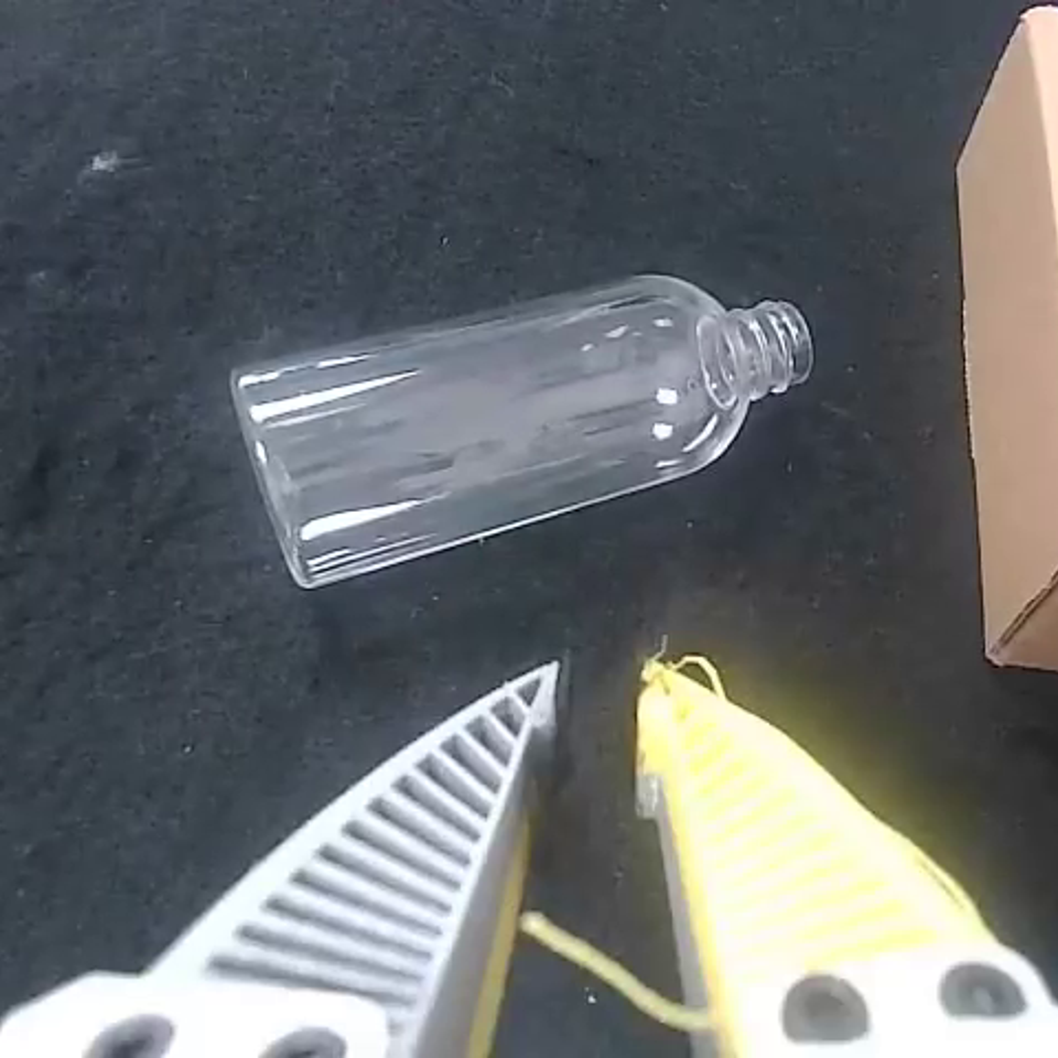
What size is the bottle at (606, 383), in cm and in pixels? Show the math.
Physical size ≈ 11.3 cm
Edges: (262, 483), (808, 326)
Size in pixels = √((808 - 262)² + (483 - 326)²) = 568 px
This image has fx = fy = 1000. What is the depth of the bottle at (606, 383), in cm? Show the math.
Depth = focal length · physical size / size in pixels = 1000 · 11.3 / 568 = 19.9 cm
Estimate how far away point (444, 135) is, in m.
0.274
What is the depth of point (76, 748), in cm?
18.4
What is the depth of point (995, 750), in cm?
20.0
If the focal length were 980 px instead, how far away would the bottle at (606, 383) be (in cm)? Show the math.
Depth = focal length · physical size / size in pixels = 980 · 11.3 / 568 = 19.5 cm
